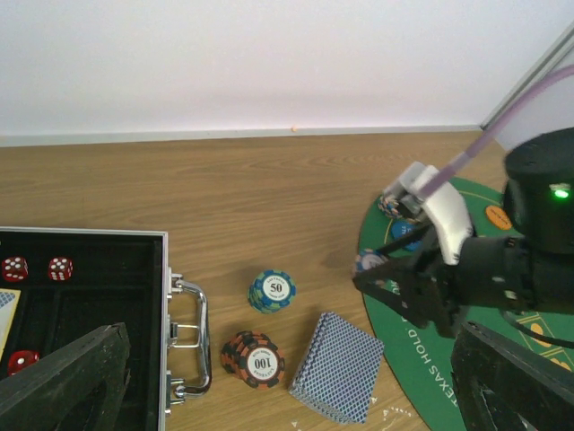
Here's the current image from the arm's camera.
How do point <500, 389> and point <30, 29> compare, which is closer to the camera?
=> Point <500, 389>.
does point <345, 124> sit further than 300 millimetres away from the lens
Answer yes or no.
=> Yes.
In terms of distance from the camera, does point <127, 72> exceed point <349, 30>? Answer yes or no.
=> No.
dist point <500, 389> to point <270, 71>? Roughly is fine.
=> ~492 millimetres.
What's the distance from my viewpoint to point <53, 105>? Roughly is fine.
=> ~417 millimetres.
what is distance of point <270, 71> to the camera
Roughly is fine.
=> ~496 millimetres.
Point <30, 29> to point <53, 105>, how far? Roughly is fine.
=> ~90 millimetres.
